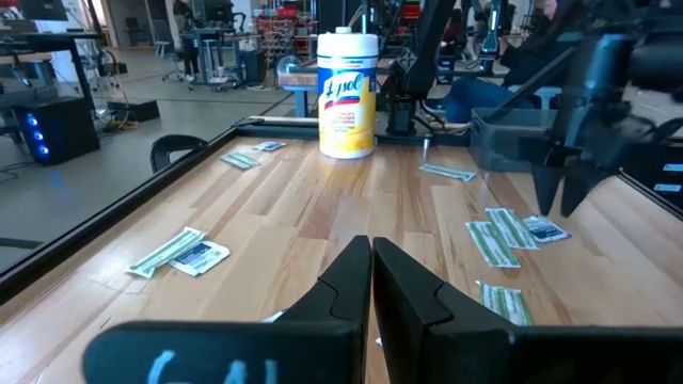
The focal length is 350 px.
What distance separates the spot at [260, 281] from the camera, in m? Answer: 0.346
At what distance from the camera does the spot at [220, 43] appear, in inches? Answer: 176.9
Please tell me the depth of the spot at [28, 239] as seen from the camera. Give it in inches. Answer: 71.7
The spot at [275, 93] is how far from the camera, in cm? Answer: 437.3
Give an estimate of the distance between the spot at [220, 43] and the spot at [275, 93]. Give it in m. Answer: 1.035
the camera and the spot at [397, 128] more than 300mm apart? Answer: Yes
